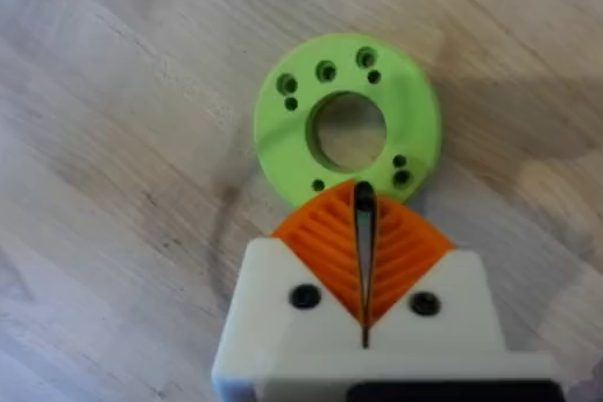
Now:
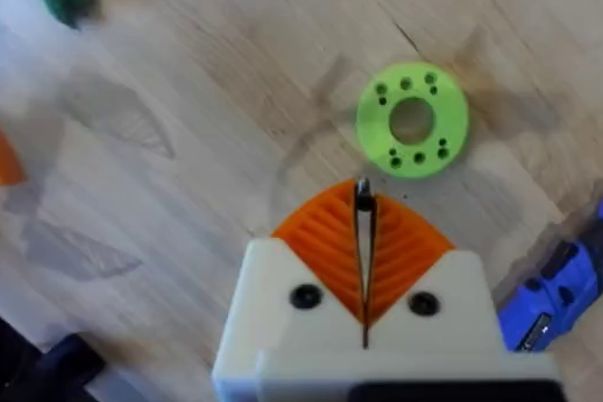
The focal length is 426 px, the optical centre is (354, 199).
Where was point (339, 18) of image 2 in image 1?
[228, 61]
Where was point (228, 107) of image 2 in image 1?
[95, 219]
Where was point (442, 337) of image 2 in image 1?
on the gripper
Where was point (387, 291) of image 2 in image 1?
on the gripper
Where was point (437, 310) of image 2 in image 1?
on the gripper
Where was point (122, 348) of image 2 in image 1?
out of view
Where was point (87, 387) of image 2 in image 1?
out of view
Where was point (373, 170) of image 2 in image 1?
hidden
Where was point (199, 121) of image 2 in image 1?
[59, 245]
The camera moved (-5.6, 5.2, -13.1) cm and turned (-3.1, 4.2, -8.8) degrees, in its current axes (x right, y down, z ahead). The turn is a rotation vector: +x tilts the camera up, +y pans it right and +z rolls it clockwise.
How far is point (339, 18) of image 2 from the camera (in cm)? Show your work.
Same point in image 1: (228, 61)
Lens distortion: small
With the camera's turn undone = (228, 61) rotated by (3.1, -4.2, 8.8) degrees = (216, 10)
Parallax in x = 216 - 339 = -123 px
Pixels from centre = 216 - 354 = -138 px
Depth = (focal length * move right - pixels from centre * move ahead) / parallax = (426 * (-5.6) - (-138) * (-13.1)) / (-123) = (-2385.6 - 1807.8) / (-123) = -4193.4 / (-123) = 34.1 cm
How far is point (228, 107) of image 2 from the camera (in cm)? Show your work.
Same point in image 1: (95, 219)
Lens distortion: small
With the camera's turn undone = (95, 219) rotated by (3.1, -4.2, 8.8) degrees = (52, 152)
Parallax in x = 52 - 228 = -176 px
Pixels from centre = 52 - 354 = -302 px
Depth = (focal length * move right - pixels from centre * move ahead) / parallax = (426 * (-5.6) - (-302) * (-13.1)) / (-176) = (-2385.6 - 3956.2) / (-176) = -6341.8 / (-176) = 36.0 cm
